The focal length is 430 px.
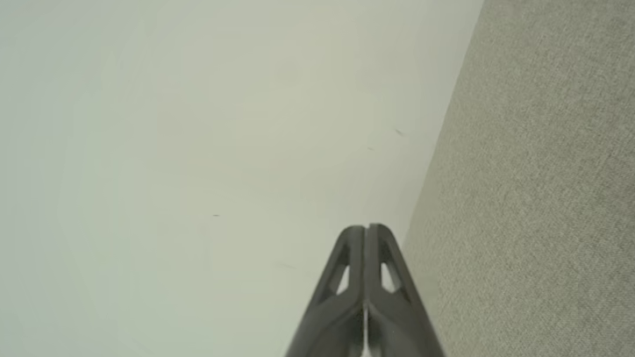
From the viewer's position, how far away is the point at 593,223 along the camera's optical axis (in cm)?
17.6

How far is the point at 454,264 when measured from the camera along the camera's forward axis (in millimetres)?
313

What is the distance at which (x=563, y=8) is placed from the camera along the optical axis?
0.24 meters

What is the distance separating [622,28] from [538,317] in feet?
0.47

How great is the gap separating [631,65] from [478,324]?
16.6 cm

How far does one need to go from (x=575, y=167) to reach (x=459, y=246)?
132 mm

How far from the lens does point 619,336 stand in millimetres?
147

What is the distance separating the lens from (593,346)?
0.16 meters

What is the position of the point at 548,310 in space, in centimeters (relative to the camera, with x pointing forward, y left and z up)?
(19.1, -11.3, -6.4)

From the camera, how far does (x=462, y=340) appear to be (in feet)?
0.88

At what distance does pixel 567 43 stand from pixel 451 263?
0.17 m

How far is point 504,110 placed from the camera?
29.2 cm

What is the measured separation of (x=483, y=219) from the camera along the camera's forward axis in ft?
0.92

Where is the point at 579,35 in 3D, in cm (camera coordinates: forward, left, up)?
(22.1, -14.0, 7.8)

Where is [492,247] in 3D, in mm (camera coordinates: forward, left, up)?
(259, -111, -43)

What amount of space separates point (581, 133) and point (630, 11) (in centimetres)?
5.7

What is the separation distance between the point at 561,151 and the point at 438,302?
0.526 ft

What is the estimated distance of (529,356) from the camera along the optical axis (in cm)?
19.7
